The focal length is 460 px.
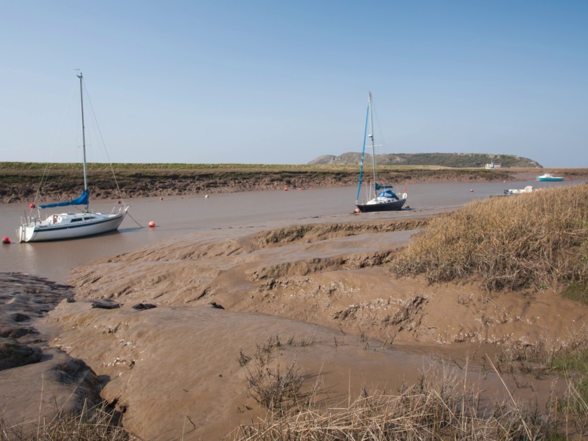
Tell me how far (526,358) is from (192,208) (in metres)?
26.3

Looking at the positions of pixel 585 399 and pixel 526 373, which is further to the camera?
pixel 526 373

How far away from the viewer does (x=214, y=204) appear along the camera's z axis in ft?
104

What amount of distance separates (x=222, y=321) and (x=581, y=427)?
4522 millimetres

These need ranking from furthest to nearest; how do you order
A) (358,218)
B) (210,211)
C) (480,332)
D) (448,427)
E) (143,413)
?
(210,211) → (358,218) → (480,332) → (143,413) → (448,427)

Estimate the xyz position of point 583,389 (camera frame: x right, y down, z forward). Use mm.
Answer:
(2262, 1325, 3746)

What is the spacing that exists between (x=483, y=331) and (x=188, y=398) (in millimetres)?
4232

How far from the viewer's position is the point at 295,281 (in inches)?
339

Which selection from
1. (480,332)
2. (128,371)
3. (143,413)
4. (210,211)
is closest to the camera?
(143,413)

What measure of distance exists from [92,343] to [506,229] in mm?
6797

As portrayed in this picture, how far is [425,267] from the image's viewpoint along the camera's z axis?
7.74m

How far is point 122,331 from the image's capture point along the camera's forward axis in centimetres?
642

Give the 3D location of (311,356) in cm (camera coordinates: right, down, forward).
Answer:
(17, 143, 482)

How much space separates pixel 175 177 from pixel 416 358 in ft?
135

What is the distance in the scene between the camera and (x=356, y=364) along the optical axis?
4.59m

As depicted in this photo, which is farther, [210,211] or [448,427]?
[210,211]

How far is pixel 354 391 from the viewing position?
3.97m

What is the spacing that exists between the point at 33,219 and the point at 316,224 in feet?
48.5

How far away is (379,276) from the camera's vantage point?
315 inches

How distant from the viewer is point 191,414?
13.0 ft

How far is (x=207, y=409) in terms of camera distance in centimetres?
400

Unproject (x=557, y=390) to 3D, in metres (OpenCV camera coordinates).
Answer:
(2.21, 1.43, 4.00)
